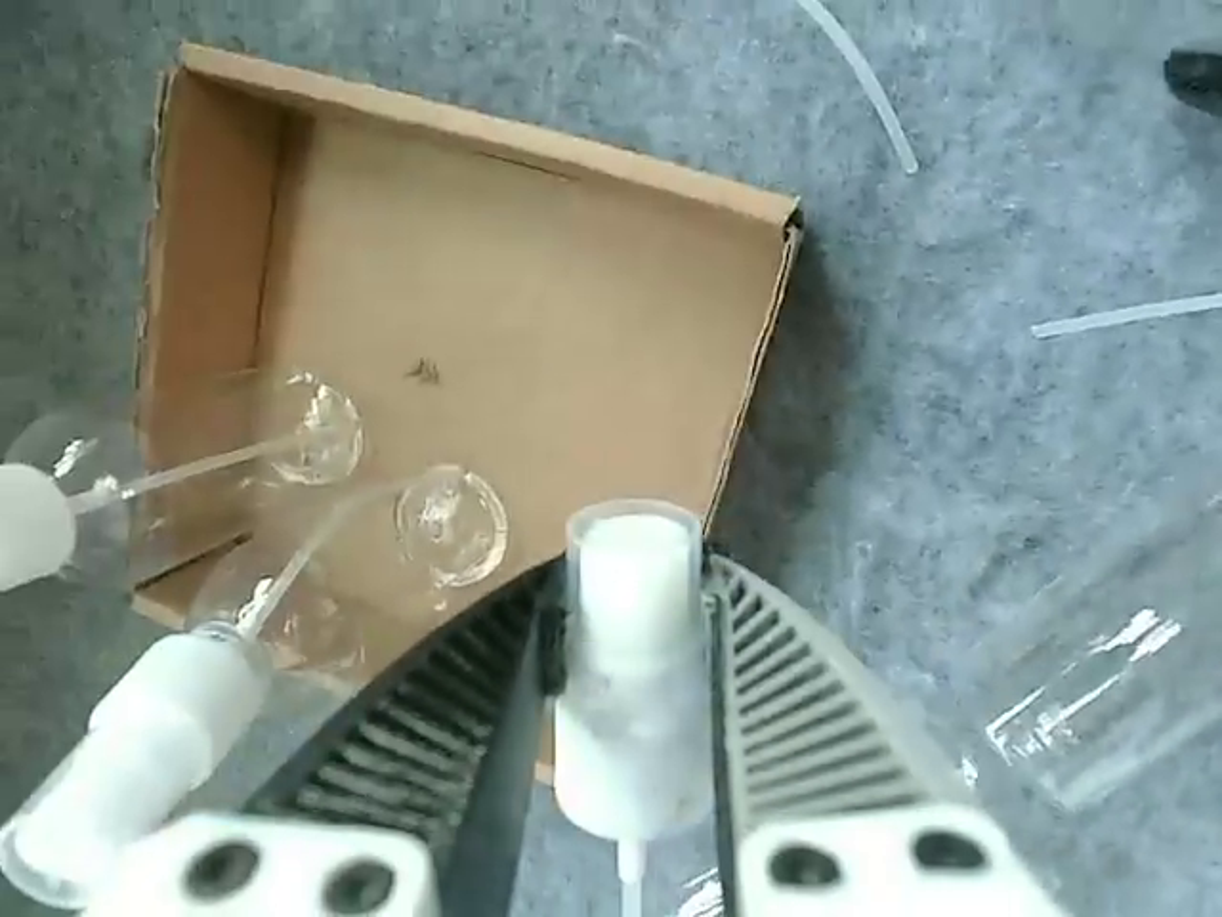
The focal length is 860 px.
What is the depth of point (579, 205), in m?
0.228
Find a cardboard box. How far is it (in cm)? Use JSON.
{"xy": [346, 230], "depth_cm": 24.8}
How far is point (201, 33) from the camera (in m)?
0.247
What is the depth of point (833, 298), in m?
0.217
